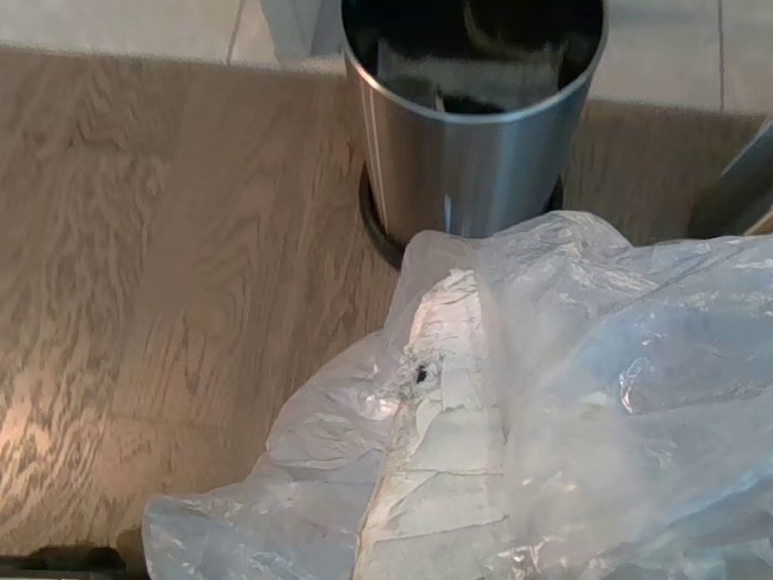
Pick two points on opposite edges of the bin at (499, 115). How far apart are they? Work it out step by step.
Real size ~ 16.6 cm
Opposite edges: (363, 115), (578, 115)
Size in pixels = 578 - 363 = 215 px
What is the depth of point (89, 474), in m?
0.692
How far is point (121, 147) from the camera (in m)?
0.797
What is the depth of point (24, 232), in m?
0.767
